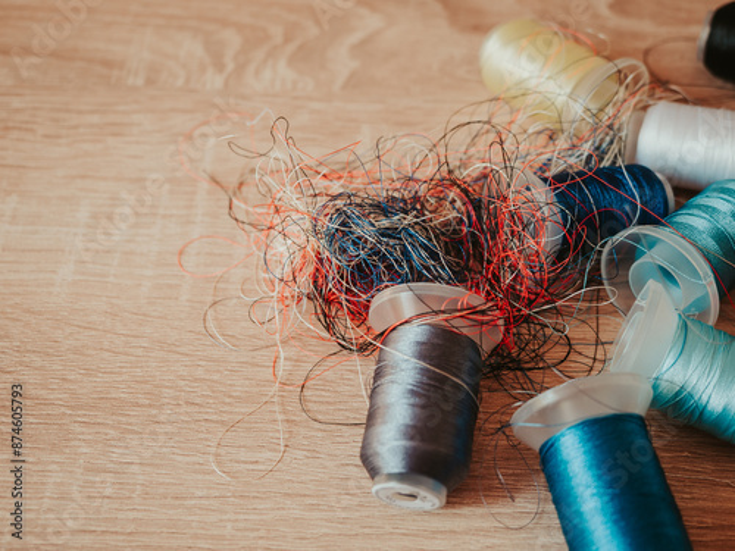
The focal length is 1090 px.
1. What depth does the camera see the plastic spool core at column 579, row 404 at in meters? Number only.
0.39
2. In this picture, how far from the camera is the thread spool at column 425, row 393 in meters? Number only.
0.40
3. What's the depth of the cream yellow thread spool at column 547, row 74 in this frame in meters? Number only.
0.52
4. Say the depth of the point at column 353, row 310. Use meters. Number only.
0.47
5. Give me the depth of the point at column 394, row 103. Use meters. Number only.
0.55
6. Give an estimate of the distance between the point at column 474, row 204 and the plastic spool core at column 579, row 404. Use meters. Number only.
0.12
7. Range to the point at column 331, row 172 in meters? Number only.
0.51
